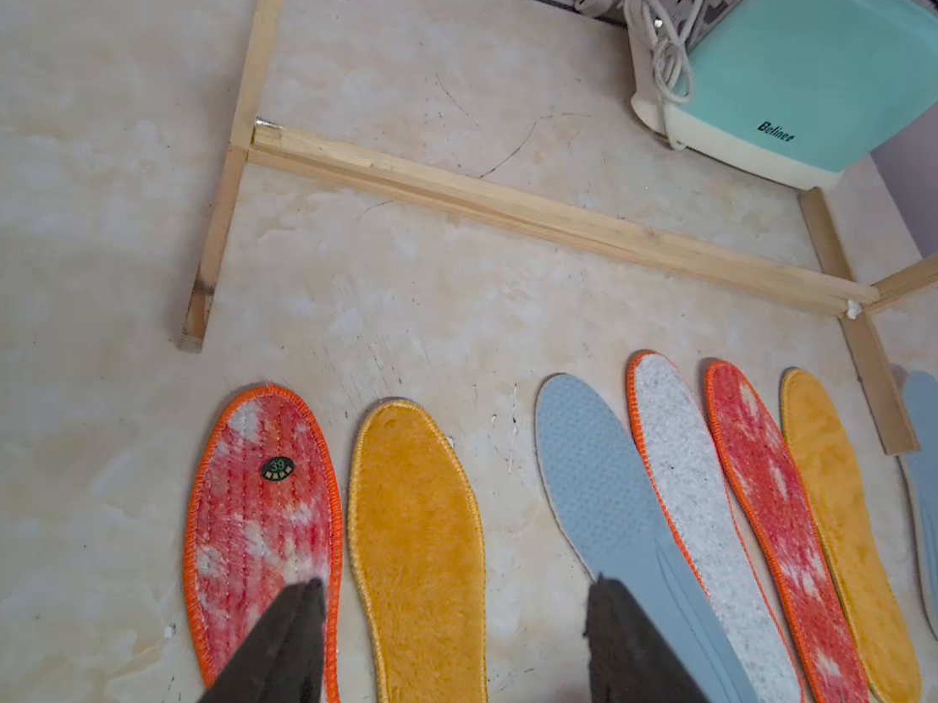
my fingertips and the yellow insole near <413, 510>: how far apart? Measure in centimetres. No need to be exact. 25
The red insole near <757, 464>: nearer than 19 cm to the end effector's fingertips? (Y/N) N.
